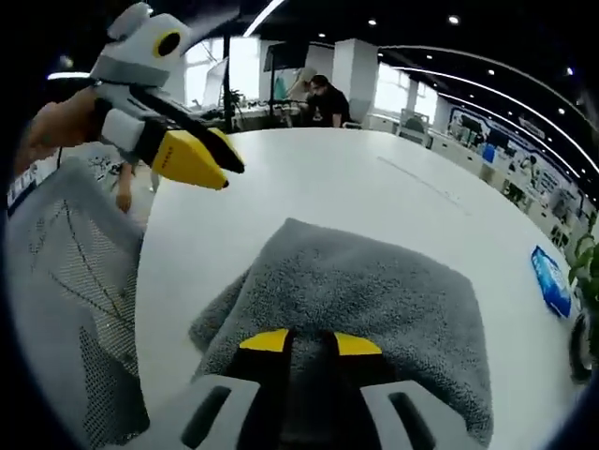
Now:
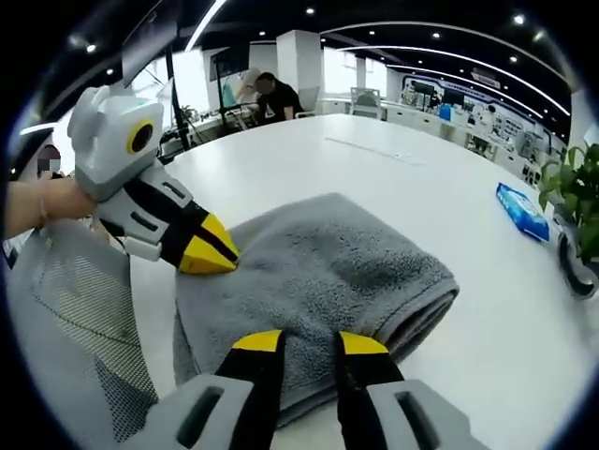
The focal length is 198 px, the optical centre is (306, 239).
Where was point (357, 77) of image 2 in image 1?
[408, 99]
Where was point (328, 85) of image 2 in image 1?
[378, 101]
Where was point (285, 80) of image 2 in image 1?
[338, 86]
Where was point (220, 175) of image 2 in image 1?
[257, 168]
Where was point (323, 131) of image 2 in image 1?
[369, 147]
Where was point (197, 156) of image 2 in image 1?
[238, 141]
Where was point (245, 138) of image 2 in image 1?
[289, 134]
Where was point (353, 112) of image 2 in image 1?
[399, 134]
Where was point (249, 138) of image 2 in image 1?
[293, 135]
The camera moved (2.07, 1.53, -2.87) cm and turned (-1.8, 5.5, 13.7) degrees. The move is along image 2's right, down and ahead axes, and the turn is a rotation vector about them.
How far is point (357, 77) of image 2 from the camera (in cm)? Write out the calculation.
Match in image 1: (408, 99)
Lens distortion: too large to triangulate
Depth by eye ≈ 439.3 cm
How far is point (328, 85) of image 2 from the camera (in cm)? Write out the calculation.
Match in image 1: (378, 101)
Lens distortion: too large to triangulate
Depth by eye ≈ 408.3 cm
